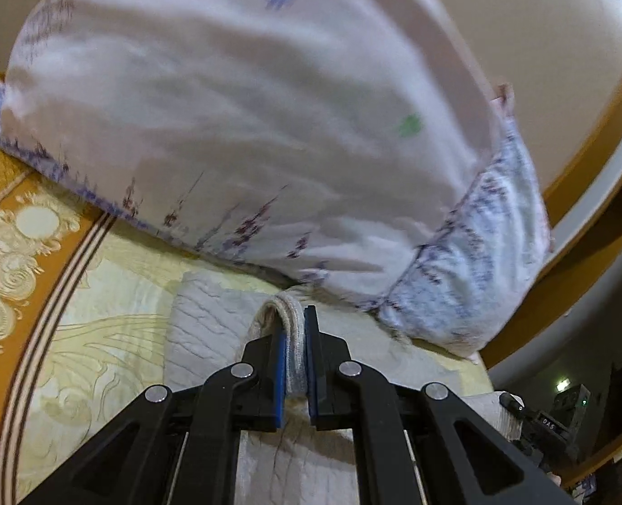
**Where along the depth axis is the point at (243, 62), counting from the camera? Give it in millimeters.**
132 millimeters

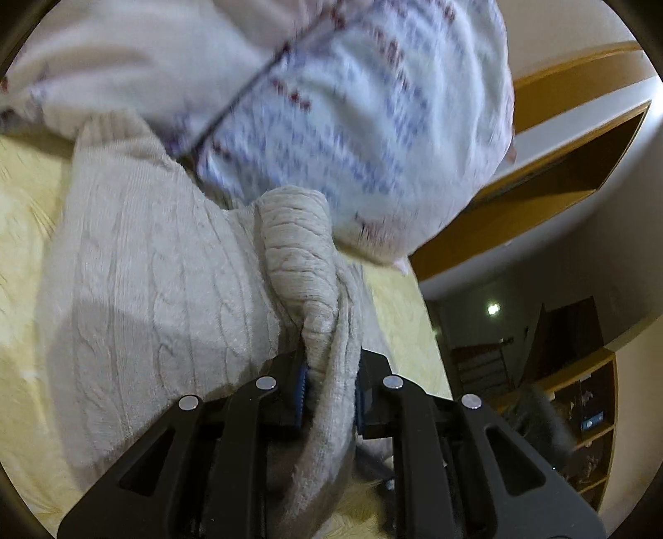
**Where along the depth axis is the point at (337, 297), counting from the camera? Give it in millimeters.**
113 millimeters

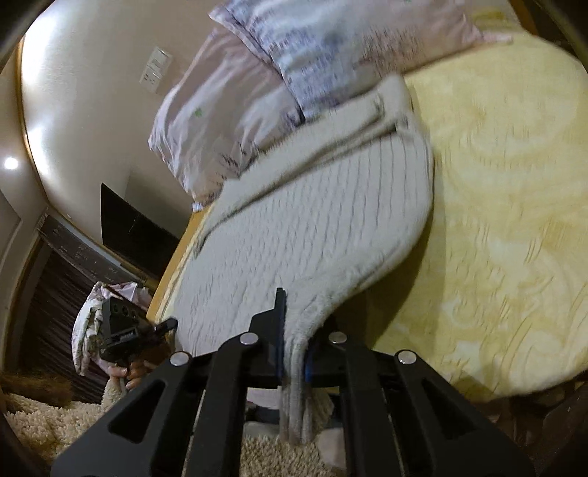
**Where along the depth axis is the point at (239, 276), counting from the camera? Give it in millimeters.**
267 millimeters

